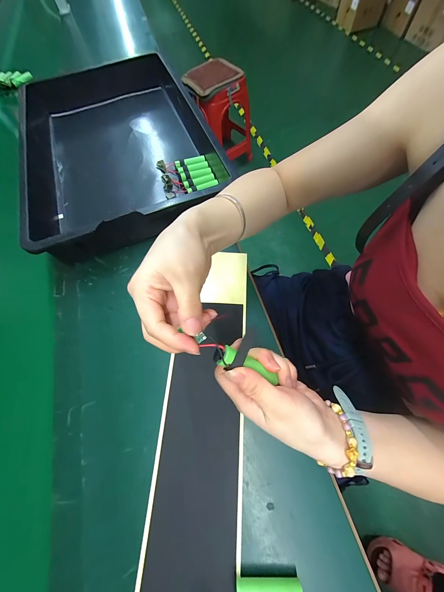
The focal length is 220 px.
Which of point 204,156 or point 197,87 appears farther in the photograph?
point 197,87

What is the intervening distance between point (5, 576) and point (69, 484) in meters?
0.606

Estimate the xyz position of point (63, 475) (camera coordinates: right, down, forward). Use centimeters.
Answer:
(-19.7, 22.3, 27.1)

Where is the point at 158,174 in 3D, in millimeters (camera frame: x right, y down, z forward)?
(-140, -267, 477)

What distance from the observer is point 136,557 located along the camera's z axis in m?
0.243

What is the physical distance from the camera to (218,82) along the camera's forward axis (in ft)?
3.622

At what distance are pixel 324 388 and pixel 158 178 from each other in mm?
537

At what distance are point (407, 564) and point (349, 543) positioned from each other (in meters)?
0.914

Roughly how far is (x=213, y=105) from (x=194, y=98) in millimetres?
103

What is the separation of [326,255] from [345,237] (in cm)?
13.6

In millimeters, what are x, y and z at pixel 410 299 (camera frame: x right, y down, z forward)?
(176, 3, 204)

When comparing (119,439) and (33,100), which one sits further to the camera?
(33,100)

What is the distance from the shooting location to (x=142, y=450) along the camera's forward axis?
0.283 metres

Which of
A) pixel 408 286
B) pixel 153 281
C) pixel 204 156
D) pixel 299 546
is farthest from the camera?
pixel 204 156

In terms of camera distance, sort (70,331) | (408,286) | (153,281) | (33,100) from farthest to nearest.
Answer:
(33,100), (70,331), (408,286), (153,281)

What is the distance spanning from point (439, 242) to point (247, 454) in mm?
299

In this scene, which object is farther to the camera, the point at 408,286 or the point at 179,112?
the point at 179,112

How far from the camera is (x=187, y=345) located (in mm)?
167

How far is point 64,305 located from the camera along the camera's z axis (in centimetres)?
37.2

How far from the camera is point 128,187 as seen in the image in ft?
1.488

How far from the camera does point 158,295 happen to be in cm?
17.7

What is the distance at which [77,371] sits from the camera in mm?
325

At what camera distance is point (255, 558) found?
0.239 metres
